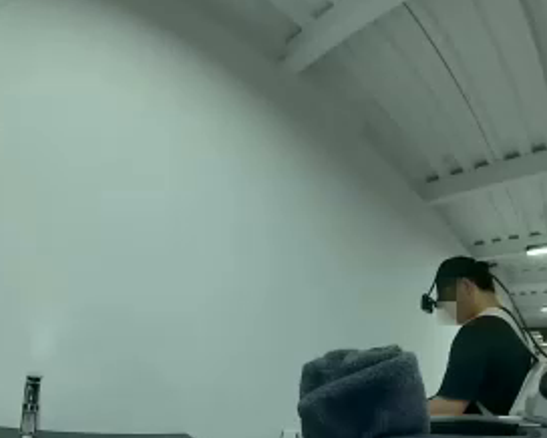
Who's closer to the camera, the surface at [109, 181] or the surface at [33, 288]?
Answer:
surface at [33, 288]
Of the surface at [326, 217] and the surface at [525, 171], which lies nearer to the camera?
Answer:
surface at [326, 217]
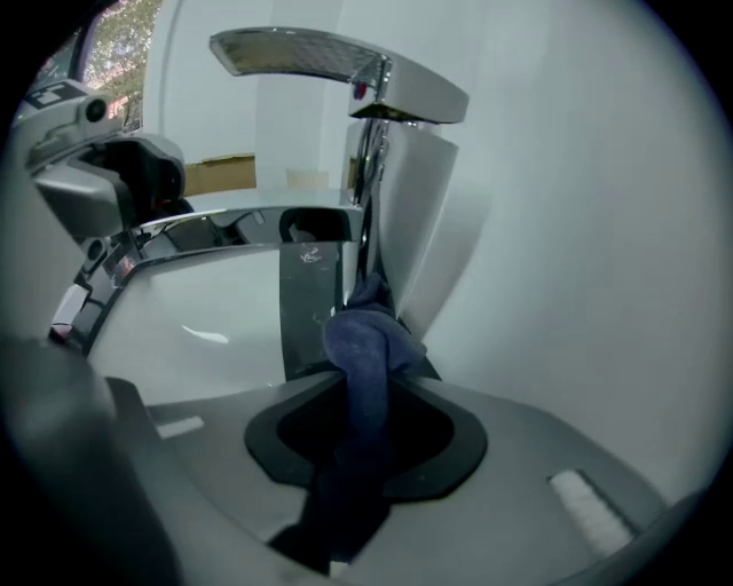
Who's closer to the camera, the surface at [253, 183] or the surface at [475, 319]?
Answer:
surface at [475, 319]
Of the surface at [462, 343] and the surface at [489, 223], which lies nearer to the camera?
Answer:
surface at [489, 223]
